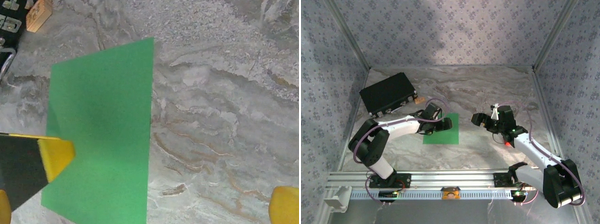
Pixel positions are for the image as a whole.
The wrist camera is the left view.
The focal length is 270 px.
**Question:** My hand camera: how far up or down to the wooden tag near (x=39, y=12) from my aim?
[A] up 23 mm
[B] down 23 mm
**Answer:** A

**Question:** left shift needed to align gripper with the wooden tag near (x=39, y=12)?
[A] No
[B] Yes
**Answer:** B

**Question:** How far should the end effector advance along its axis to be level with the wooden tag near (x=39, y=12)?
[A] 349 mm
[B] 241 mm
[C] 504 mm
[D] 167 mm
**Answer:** A

